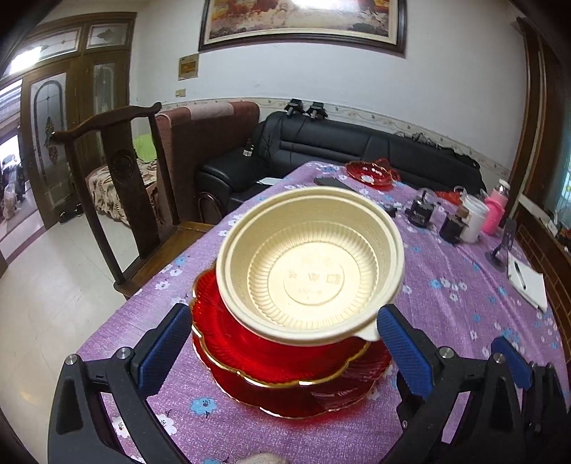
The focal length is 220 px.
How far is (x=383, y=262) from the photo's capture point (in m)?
0.162

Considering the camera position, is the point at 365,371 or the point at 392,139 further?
the point at 392,139

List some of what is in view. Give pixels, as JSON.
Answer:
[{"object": "carved wooden chair", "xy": [106, 171]}]

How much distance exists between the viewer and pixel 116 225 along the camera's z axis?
1623 millimetres

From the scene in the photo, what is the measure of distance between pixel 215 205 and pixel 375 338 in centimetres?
138.7

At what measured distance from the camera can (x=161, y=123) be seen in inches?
37.87

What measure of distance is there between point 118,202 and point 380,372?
2081 mm

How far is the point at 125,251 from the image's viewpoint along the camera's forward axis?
138.1 cm

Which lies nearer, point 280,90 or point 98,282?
point 98,282

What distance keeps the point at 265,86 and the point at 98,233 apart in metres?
1.780

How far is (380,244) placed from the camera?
17.0 cm

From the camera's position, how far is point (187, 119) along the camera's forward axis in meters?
1.041

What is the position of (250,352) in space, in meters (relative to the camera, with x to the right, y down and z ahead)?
(-0.030, 0.097, 0.171)

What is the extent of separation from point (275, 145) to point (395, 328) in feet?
5.429

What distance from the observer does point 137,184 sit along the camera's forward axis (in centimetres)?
59.0

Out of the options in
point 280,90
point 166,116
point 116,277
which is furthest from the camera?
point 280,90

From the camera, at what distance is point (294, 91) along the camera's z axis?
5.008 feet

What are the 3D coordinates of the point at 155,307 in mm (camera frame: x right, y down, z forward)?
(-159, 82, 228)
